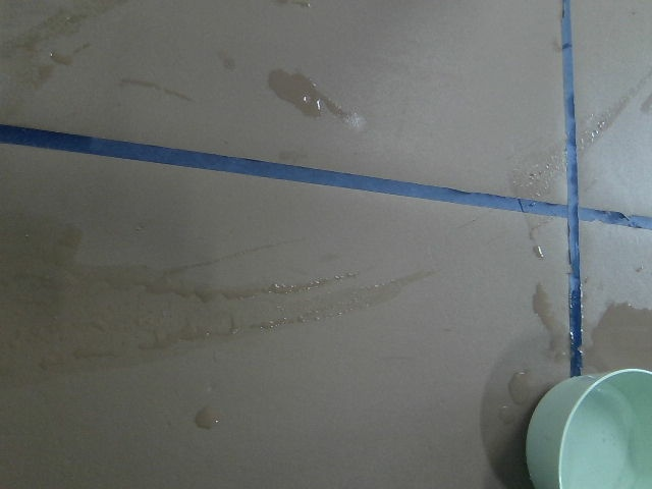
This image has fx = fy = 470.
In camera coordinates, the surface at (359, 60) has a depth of 32.3 cm.
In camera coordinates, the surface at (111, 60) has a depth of 27.7 cm.
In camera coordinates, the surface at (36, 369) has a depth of 24.7 cm.
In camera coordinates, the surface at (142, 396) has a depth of 26.1 cm.
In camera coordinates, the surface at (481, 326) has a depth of 32.7 cm.
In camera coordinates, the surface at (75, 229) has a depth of 26.1 cm.
